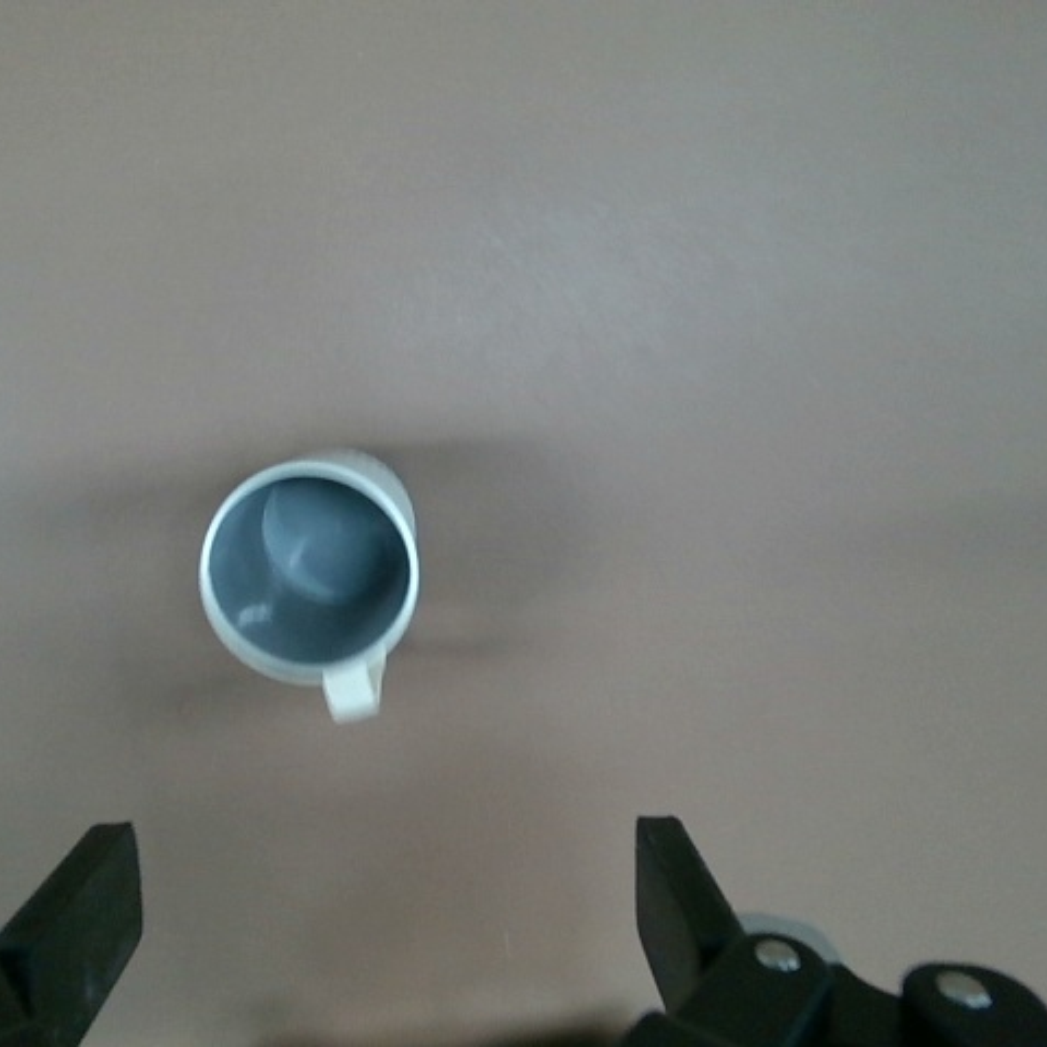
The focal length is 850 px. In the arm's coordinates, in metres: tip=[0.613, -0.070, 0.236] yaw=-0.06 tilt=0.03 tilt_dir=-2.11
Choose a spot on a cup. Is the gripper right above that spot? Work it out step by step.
Cup: pixel (310, 555)
Where the gripper would land: (424, 576)
Error right in the image ~ -0.054 m
Error up in the image ~ 0.012 m
Image right, in the arm's axes = (cos(yaw), sin(yaw)) = (cos(-0.06), sin(-0.06)) = (0.998, -0.060)
Image up, in the arm's axes = (-sin(yaw), cos(yaw)) = (0.060, 0.998)
Move = error right * image right + error up * image up = -0.054 * (0.998, -0.060) + 0.012 * (0.060, 0.998) = (-0.053, 0.015) m
Target = tip + move = (0.613, -0.070) + (-0.053, 0.015) = (0.560, -0.055) m
Distance to move = sqrt((-0.053)**2 + 0.015**2) = 0.055 m
Lined up (within 0.02 m)? 0.055 >= 0.02, so no
